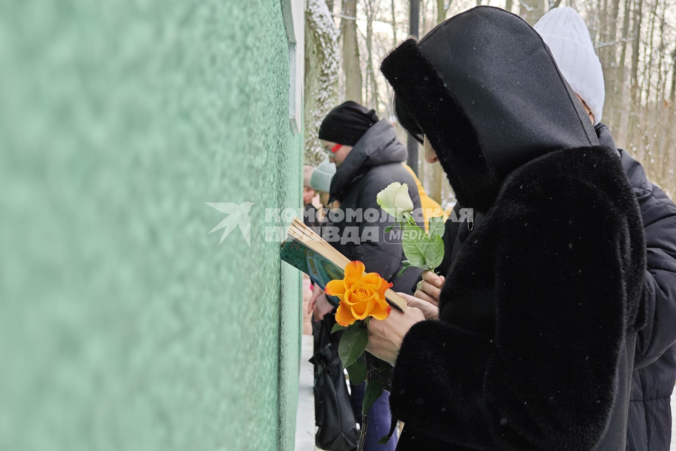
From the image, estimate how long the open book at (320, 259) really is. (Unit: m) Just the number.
0.19
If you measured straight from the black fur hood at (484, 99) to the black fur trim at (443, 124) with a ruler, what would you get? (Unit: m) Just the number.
0.07
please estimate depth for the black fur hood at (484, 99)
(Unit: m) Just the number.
1.29
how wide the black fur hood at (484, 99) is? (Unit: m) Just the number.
0.27
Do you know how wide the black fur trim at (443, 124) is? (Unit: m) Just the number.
0.07
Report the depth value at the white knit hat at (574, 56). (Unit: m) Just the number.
1.81
